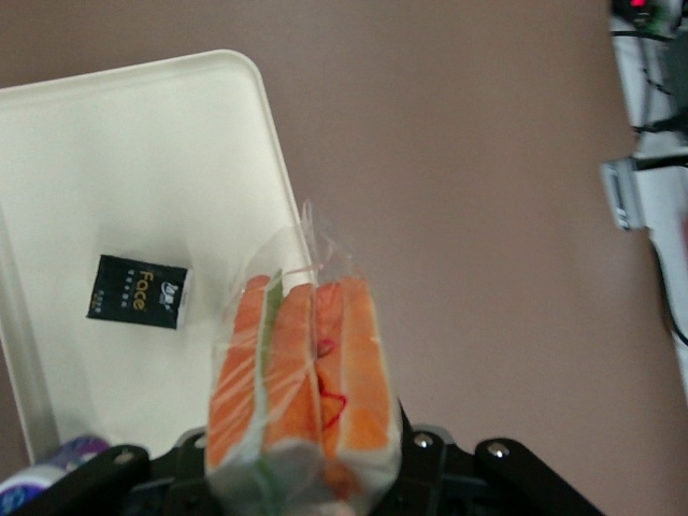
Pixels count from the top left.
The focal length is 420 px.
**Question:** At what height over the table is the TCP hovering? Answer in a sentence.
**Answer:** The drop is 23.8 cm.

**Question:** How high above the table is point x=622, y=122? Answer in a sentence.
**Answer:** It's 0.0 cm up.

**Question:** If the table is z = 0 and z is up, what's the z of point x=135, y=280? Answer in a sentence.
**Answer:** It's 3.3 cm up.

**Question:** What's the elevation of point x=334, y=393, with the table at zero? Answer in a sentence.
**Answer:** Its height is 29.8 cm.

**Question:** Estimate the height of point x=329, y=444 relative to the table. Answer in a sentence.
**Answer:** Its height is 30.8 cm.

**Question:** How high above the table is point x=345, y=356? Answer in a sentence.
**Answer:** Its height is 28.9 cm.

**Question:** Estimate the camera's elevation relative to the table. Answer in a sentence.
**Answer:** It's 39.6 cm up.

